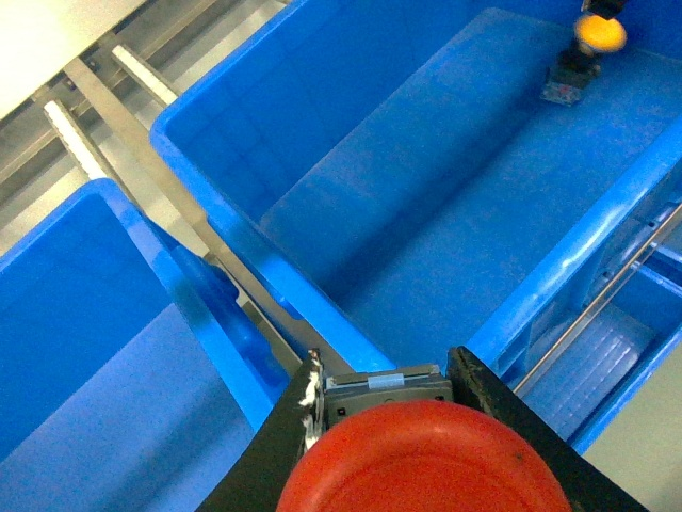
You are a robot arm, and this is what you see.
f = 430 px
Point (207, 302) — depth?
Depth: 25.7 centimetres.

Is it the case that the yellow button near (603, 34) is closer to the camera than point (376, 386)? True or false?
False

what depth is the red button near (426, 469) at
About 6.0 centimetres from the camera.

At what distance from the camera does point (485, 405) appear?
It's roughly 7.6 centimetres from the lens.

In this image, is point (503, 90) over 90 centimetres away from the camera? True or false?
False

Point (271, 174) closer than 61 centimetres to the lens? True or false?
True

